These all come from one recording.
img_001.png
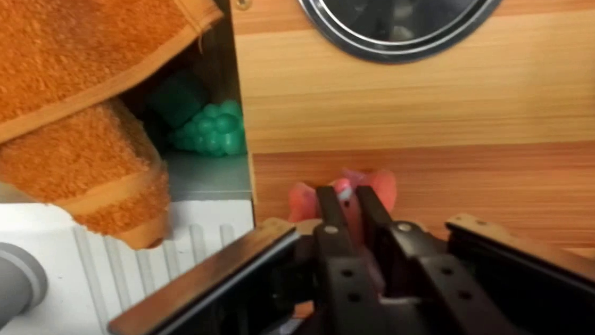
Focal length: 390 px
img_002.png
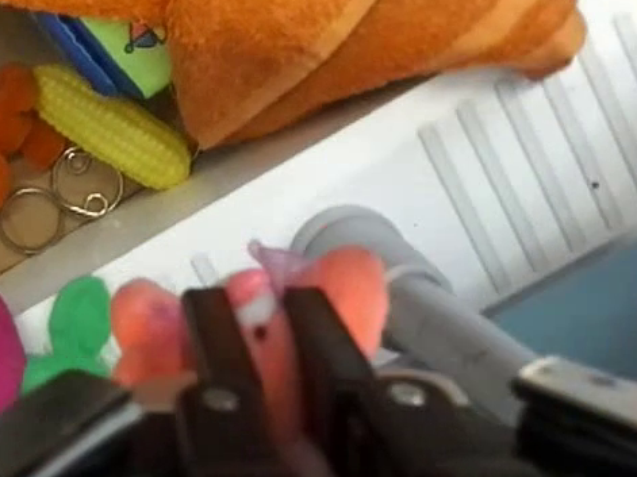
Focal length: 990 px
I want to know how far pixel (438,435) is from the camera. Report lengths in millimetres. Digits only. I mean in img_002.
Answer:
122
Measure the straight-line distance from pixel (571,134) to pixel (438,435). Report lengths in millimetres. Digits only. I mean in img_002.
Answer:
353
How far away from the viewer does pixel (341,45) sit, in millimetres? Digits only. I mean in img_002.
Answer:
383
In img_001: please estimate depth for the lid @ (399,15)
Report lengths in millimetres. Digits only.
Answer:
188
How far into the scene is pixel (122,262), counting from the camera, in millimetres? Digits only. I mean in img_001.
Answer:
248
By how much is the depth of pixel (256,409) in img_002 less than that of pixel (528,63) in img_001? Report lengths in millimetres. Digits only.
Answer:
70
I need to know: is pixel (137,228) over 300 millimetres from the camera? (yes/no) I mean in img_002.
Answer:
yes
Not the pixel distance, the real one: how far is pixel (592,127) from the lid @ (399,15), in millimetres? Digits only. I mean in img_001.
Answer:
115
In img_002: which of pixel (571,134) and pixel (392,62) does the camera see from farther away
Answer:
pixel (571,134)
